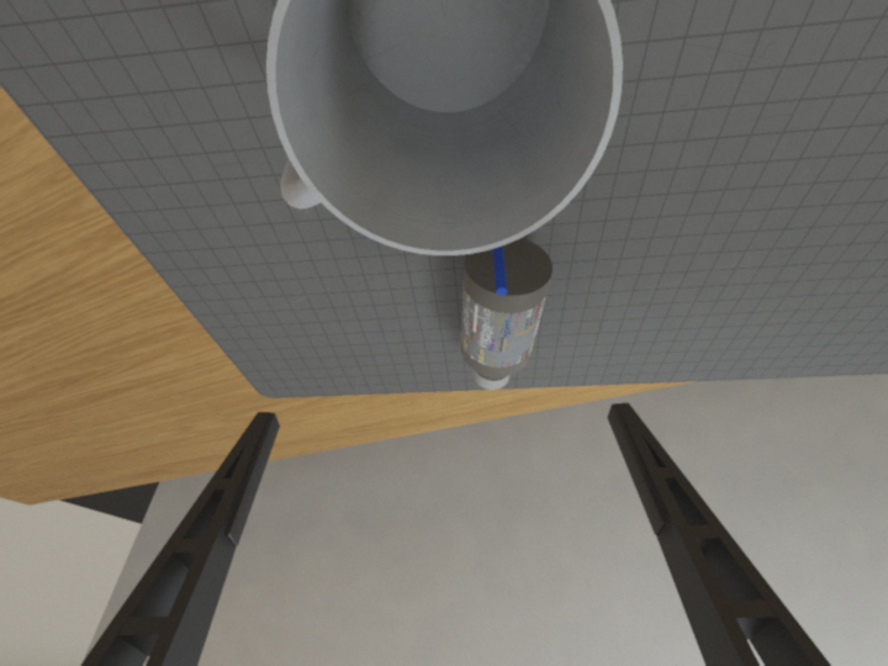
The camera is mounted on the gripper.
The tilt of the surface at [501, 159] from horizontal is 90°.
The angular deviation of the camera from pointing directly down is 51°.
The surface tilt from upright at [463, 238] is 0°.
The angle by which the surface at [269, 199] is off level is 0°.
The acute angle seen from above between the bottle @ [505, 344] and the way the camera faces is 1°.
